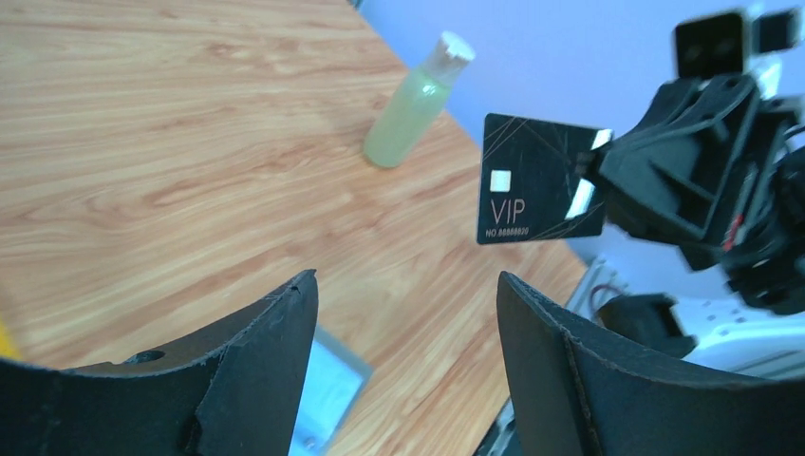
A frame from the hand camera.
Question: does the black card at (540, 204) fall within 5.2 inches of gripper tips
Return a boolean.
Answer: true

